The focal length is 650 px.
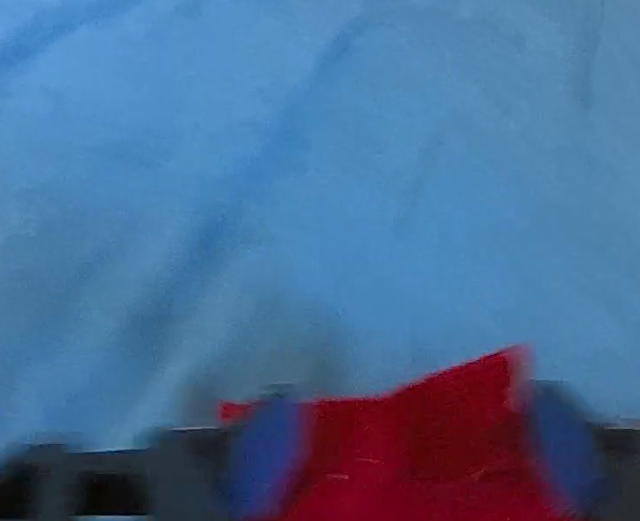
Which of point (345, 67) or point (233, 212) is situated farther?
point (345, 67)

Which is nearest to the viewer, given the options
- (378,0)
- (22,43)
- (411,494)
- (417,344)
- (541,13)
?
(411,494)

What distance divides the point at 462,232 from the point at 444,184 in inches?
1.19

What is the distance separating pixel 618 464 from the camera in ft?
0.275

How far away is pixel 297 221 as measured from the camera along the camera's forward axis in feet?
0.826

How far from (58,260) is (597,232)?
0.810 feet

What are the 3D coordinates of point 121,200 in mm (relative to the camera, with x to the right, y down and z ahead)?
(-73, -22, 232)

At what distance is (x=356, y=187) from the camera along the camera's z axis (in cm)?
27.7

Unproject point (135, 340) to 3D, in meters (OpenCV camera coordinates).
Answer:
(-0.058, 0.025, 0.197)

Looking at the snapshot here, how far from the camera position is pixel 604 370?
9.52 inches

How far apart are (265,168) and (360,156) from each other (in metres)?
0.048

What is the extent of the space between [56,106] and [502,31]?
325mm

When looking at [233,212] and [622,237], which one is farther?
[622,237]

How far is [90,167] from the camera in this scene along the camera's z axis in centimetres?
23.9

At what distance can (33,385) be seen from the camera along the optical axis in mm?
175

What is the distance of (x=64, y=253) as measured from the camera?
20.9 cm

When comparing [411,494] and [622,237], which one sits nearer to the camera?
[411,494]

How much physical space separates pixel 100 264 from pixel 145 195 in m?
0.038

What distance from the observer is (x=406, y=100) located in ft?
1.105

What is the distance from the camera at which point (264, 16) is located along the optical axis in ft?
1.161

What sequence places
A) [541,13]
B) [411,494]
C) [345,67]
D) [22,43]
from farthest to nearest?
[541,13] → [345,67] → [22,43] → [411,494]

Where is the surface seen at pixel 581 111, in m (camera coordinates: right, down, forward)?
(0.169, -0.099, 0.395)

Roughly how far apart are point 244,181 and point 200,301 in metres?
0.063
